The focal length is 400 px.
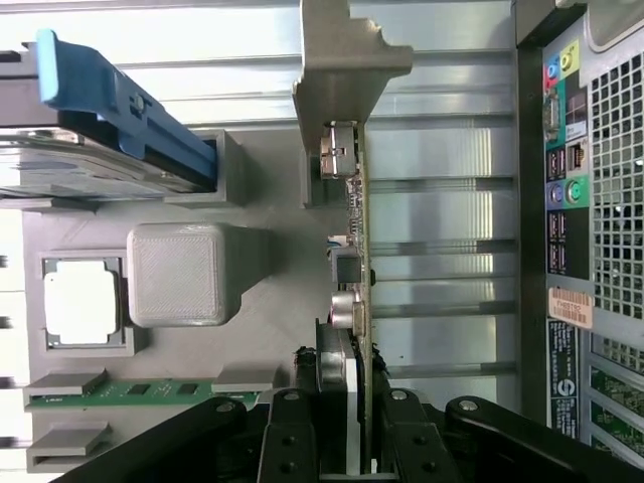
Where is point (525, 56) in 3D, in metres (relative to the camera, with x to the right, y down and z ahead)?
(0.120, -0.111, 0.230)

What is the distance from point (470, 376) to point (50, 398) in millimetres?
255

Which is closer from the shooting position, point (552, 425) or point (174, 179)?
point (174, 179)

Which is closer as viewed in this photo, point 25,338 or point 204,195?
point 204,195

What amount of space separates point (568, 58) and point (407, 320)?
171 mm

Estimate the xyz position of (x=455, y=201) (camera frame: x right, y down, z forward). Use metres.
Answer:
(0.085, -0.028, 0.251)

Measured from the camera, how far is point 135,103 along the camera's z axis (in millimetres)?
120

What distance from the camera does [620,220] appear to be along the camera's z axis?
0.176 meters

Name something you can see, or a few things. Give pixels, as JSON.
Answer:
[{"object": "graphics card", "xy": [354, 201]}]

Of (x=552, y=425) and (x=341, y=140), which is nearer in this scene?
(x=341, y=140)

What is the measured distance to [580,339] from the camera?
237 mm

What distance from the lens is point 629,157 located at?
169mm

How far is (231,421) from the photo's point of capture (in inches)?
3.72

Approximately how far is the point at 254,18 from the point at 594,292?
0.250 metres

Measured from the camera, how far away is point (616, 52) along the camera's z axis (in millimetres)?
174

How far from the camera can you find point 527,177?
0.763 feet

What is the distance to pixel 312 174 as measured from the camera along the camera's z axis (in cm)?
20.8

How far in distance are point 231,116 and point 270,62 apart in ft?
0.136
